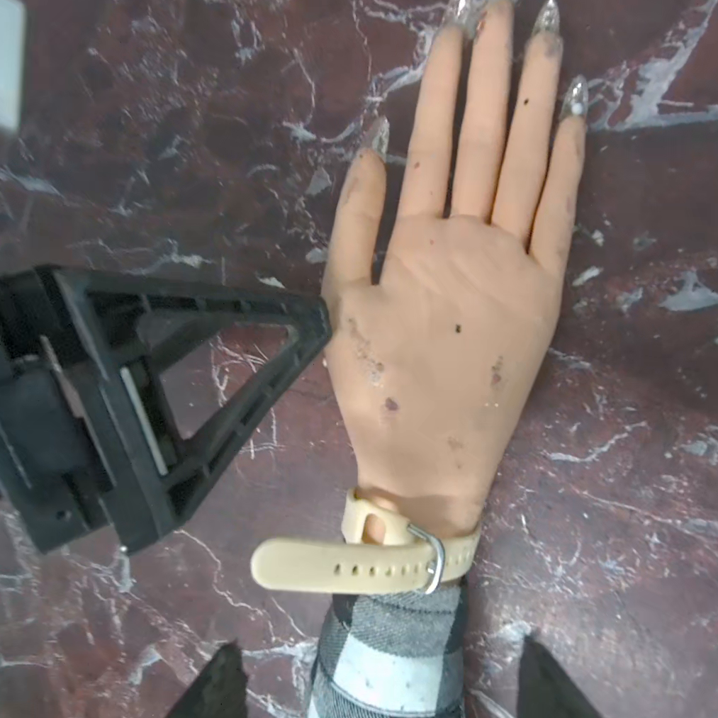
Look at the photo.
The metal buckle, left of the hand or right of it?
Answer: right
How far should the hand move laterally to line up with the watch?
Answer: left: 0.5 cm
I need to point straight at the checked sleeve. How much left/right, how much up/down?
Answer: right: 0.5 cm / down: 7.2 cm
